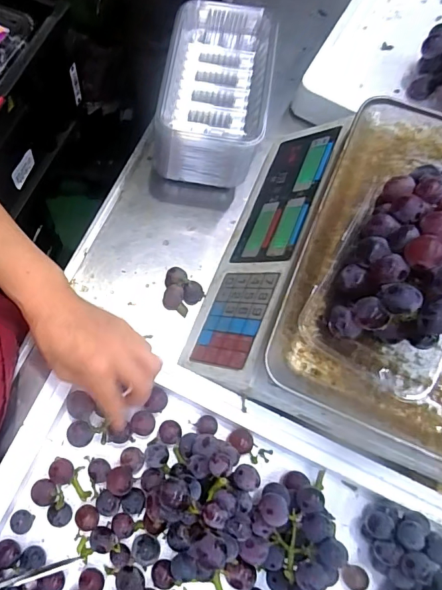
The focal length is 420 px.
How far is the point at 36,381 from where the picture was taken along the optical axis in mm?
432

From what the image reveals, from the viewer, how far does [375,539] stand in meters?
0.407

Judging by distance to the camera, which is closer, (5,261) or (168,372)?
(5,261)

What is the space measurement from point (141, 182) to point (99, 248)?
0.106 metres

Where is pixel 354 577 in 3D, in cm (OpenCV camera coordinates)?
(11.7, 26.8, 41.4)

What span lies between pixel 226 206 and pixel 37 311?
315 millimetres

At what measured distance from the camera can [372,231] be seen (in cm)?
37.7

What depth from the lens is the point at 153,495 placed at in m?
0.378

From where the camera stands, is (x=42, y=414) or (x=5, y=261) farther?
(x=42, y=414)

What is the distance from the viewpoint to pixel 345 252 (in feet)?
1.341

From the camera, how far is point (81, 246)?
1.627 feet

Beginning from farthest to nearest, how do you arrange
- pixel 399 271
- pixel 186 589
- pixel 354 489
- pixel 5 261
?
pixel 354 489
pixel 186 589
pixel 399 271
pixel 5 261

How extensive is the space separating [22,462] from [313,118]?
0.551 m

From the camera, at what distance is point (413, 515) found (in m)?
0.423

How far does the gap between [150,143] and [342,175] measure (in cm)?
24.8

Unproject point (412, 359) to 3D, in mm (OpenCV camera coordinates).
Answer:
(157, 60, 412)

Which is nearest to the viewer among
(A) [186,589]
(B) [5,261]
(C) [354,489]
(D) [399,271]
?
(B) [5,261]

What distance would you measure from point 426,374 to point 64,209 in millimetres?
1338

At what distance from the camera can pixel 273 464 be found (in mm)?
444

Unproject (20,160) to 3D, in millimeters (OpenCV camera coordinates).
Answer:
(-343, -225, 659)

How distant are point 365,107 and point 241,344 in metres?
0.281

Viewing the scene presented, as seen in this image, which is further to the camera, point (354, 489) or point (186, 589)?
point (354, 489)

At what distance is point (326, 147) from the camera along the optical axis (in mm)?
523
